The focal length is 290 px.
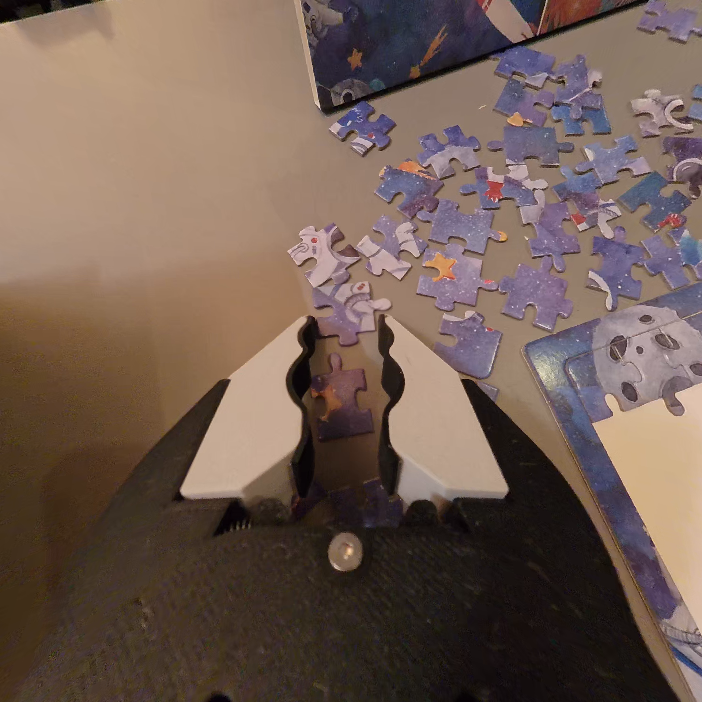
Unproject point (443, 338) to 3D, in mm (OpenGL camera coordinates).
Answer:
(48, 7, -152)

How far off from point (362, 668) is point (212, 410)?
0.065 m

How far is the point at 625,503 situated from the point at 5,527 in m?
0.282

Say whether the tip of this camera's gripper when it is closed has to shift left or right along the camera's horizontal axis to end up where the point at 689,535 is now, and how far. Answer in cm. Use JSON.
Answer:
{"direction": "right", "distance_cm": 15.0}

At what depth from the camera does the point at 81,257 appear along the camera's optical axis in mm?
163

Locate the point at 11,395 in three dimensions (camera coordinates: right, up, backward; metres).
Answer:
(-0.169, -0.022, -0.147)

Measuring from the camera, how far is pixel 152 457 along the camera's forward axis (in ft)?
0.229

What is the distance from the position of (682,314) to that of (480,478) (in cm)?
17.3

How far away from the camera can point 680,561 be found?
5.05 inches

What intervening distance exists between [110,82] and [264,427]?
10.16 inches

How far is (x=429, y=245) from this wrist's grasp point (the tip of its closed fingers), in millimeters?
63

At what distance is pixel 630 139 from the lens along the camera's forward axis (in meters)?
0.176

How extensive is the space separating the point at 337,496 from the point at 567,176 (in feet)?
0.714

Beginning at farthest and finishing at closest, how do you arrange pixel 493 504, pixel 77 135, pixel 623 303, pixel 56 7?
1. pixel 56 7
2. pixel 77 135
3. pixel 623 303
4. pixel 493 504

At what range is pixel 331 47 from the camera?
15.7 centimetres

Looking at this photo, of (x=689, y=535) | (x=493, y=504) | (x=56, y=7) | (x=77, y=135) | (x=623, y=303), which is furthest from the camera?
(x=56, y=7)

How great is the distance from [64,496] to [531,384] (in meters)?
0.228

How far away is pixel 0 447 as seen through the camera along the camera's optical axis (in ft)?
0.463

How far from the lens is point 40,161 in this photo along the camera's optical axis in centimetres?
17.6

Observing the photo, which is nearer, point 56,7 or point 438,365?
point 438,365

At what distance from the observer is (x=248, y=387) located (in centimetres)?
9.1

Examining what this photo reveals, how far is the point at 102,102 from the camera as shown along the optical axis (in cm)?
18.5

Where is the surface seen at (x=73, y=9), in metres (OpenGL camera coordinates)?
(-0.190, 0.234, -0.202)

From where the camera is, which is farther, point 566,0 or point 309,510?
point 566,0

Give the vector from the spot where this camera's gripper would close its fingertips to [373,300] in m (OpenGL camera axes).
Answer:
(0.012, 0.012, -0.004)

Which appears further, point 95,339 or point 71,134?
point 71,134

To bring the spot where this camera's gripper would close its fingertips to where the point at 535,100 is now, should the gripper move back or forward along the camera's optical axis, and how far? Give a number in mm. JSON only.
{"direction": "forward", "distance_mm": 30}
